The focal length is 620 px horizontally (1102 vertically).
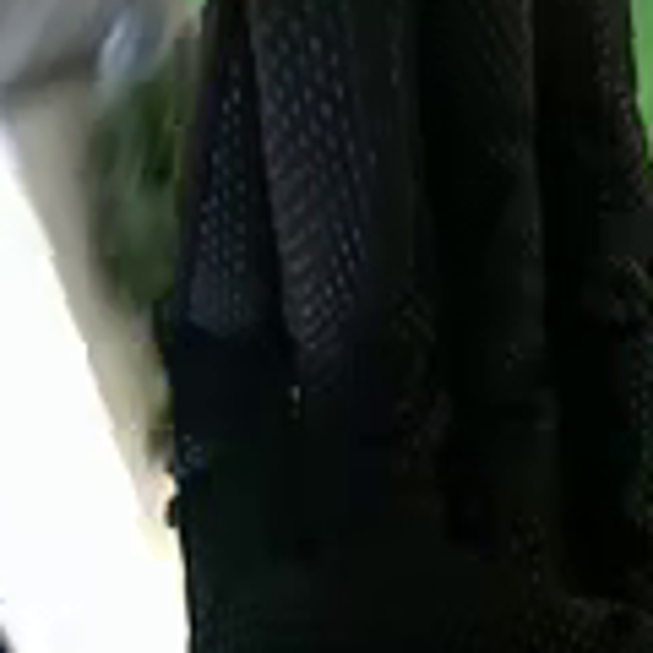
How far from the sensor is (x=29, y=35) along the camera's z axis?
2.21m

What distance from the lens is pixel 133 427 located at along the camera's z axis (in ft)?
8.49

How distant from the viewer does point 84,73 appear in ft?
8.62

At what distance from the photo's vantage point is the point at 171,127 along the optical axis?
8.210ft

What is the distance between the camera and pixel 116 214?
101.12 inches

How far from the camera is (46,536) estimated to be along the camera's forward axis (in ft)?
8.80

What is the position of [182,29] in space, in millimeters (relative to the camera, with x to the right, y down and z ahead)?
(-555, -660, 2521)

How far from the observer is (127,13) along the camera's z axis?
2479 millimetres

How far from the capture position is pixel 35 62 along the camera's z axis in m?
2.35

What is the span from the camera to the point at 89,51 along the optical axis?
251.5cm

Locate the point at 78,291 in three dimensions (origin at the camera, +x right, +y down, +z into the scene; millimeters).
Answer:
(-916, -82, 2530)
